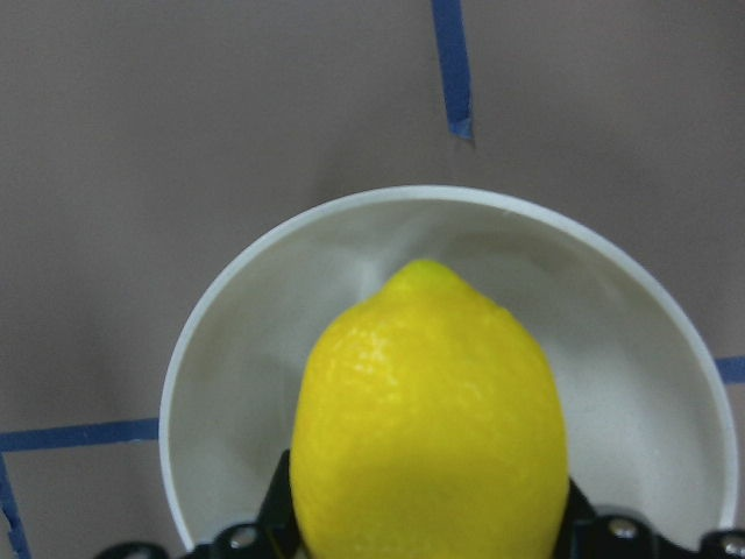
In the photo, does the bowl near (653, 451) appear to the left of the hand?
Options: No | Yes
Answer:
No
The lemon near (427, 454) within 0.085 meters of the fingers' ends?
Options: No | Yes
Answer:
Yes
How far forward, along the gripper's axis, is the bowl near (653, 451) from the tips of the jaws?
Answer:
1.4 centimeters.
